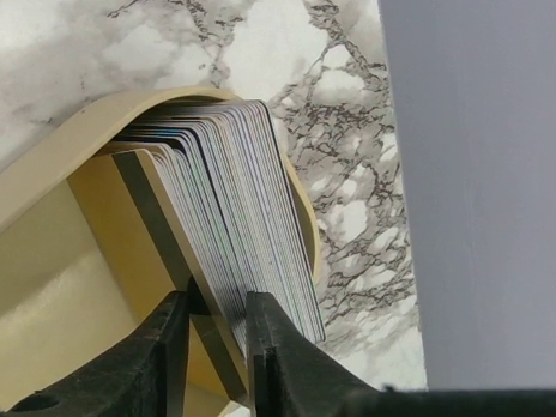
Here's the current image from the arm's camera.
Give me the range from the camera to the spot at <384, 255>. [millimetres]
295 millimetres
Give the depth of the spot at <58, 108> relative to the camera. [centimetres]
16.3 centimetres
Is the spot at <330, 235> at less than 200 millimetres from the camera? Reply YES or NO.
NO
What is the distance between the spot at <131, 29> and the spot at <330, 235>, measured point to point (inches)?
5.4 inches
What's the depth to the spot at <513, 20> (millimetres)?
261 millimetres
